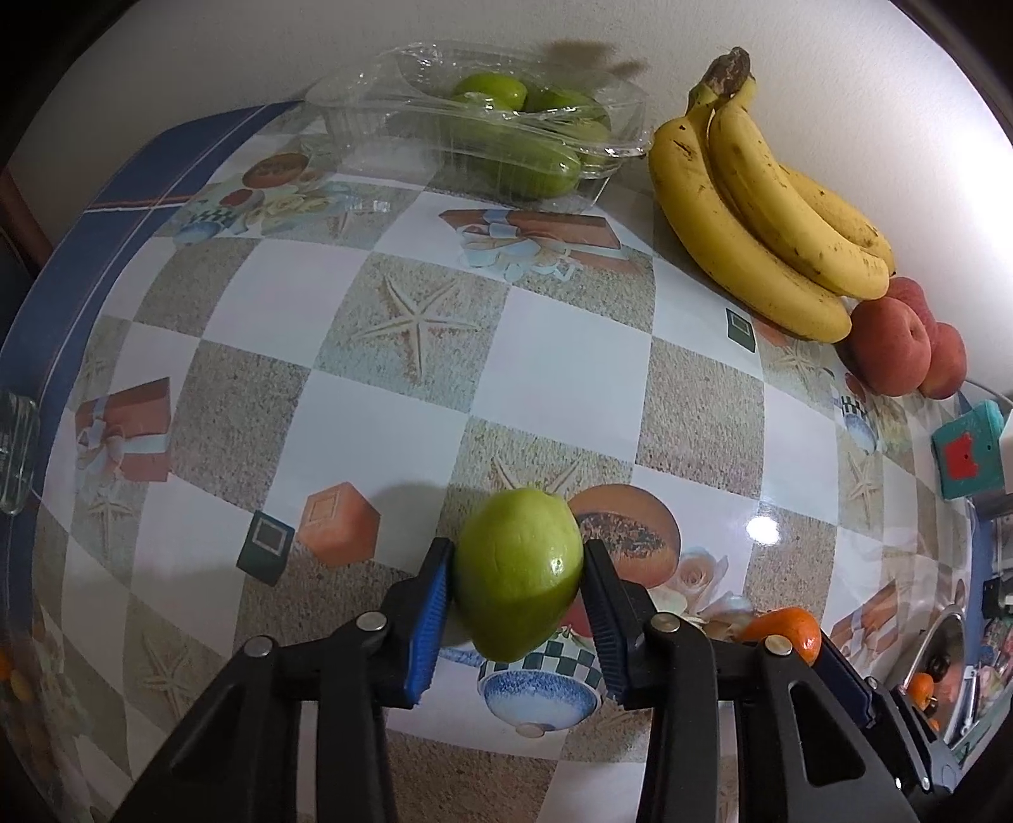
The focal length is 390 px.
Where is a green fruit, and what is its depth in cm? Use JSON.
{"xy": [518, 558], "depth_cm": 9.6}
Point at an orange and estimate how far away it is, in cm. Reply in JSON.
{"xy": [792, 621], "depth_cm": 11.0}
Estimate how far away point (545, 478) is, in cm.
14.2
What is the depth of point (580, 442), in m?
0.148
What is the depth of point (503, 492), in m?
0.110
